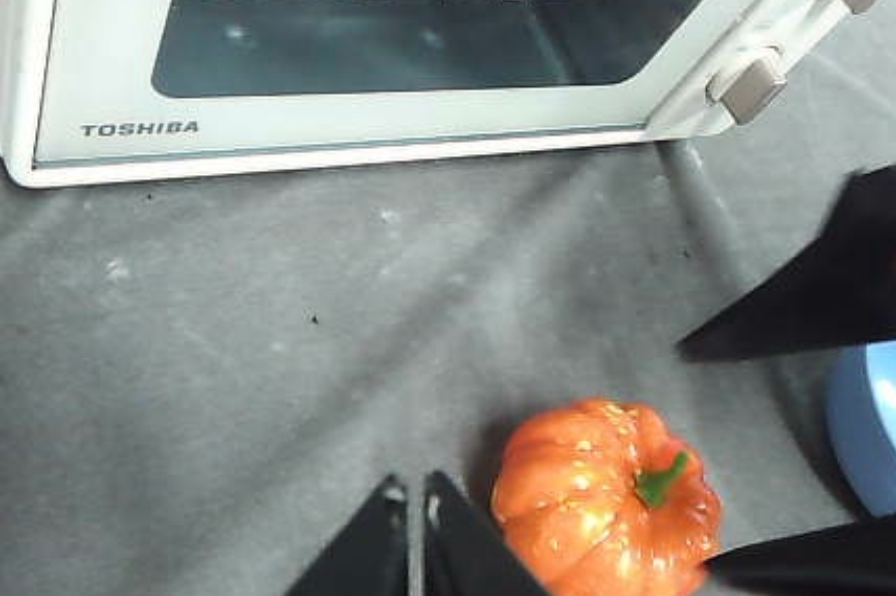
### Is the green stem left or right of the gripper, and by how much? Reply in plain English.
Lining my fingers up with the green stem takes a sideways move of 84 mm to the right.

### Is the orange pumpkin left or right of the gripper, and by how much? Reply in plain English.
Lining my fingers up with the orange pumpkin takes a sideways move of 64 mm to the right.

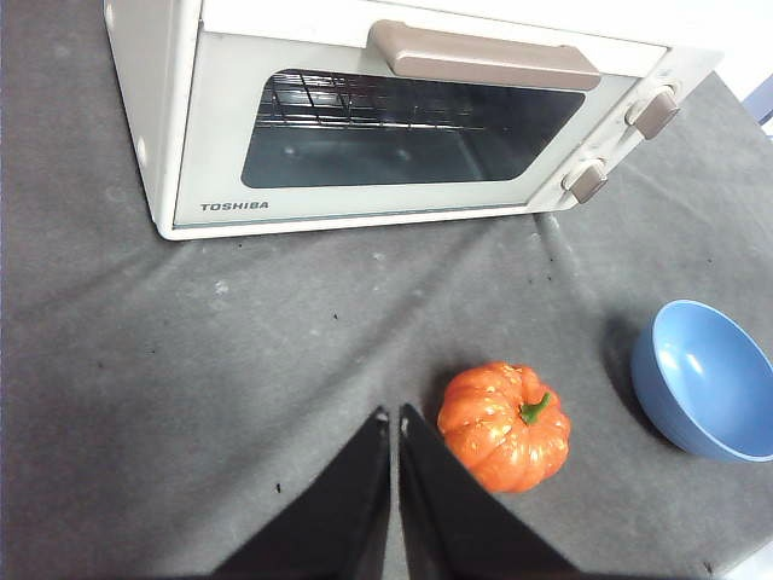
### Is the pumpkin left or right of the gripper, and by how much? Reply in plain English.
Lining my fingers up with the pumpkin takes a sideways move of 64 mm to the right.

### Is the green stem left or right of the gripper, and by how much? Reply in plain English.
Lining my fingers up with the green stem takes a sideways move of 84 mm to the right.

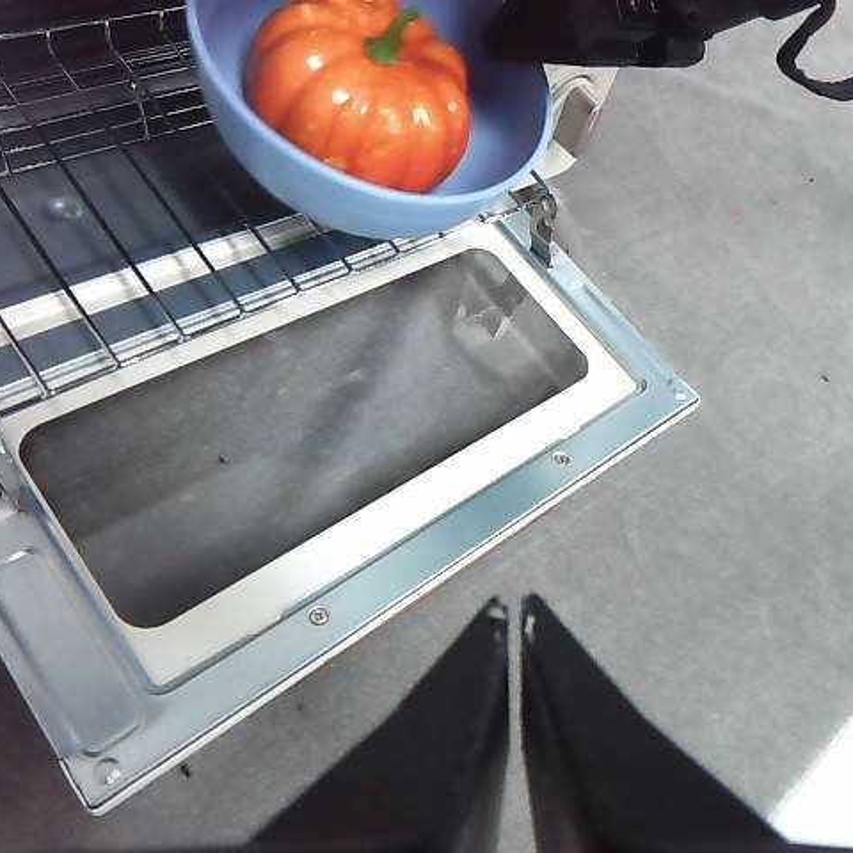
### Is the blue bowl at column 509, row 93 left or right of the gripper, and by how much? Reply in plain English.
Lining my fingers up with the blue bowl takes a sideways move of 3 mm to the left.

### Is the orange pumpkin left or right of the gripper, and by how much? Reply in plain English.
Lining my fingers up with the orange pumpkin takes a sideways move of 57 mm to the left.

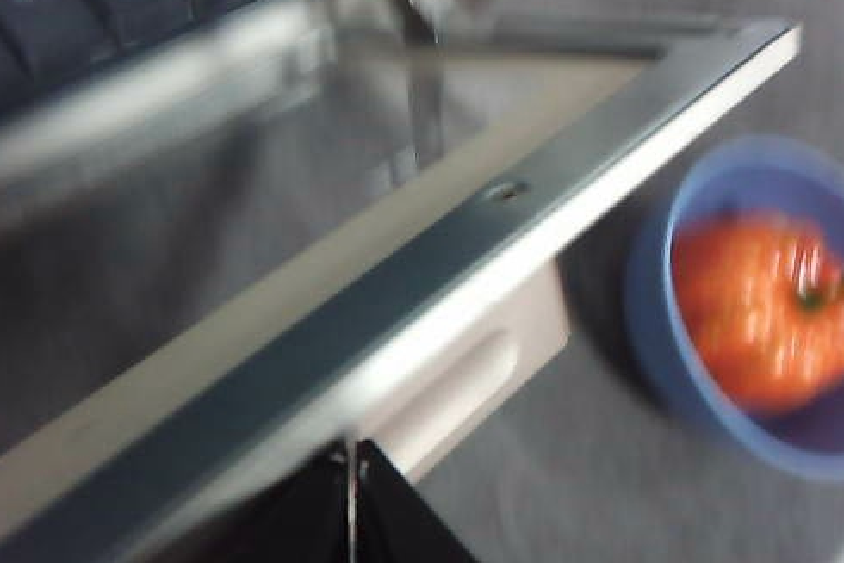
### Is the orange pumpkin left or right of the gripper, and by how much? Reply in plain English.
Lining my fingers up with the orange pumpkin takes a sideways move of 164 mm to the right.

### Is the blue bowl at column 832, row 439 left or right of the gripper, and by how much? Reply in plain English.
Lining my fingers up with the blue bowl takes a sideways move of 197 mm to the right.

